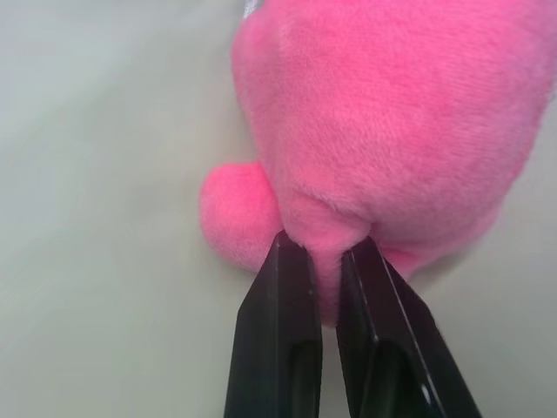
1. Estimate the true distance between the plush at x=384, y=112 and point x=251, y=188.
0.047m
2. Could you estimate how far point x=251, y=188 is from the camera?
0.098m
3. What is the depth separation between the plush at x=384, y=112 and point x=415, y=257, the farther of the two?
0.029m
